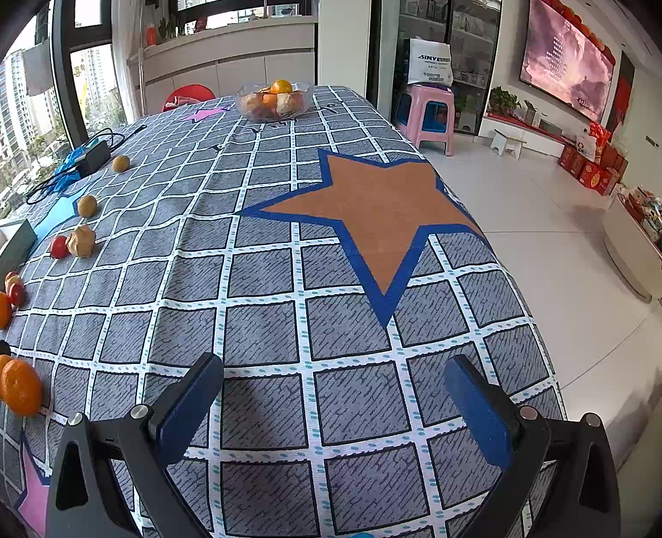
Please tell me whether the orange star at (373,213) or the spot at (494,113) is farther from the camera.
The spot at (494,113).
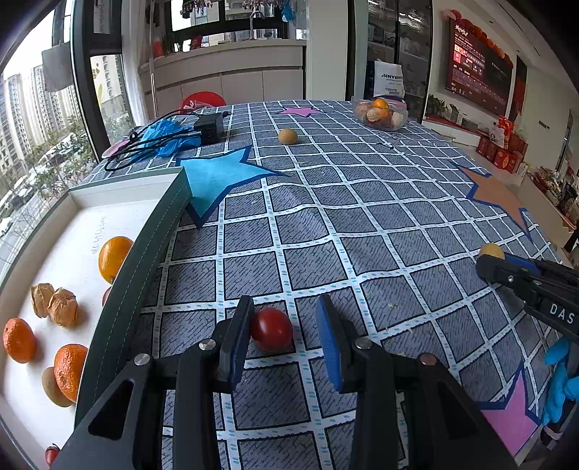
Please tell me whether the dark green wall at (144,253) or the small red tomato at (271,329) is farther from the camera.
The dark green wall.
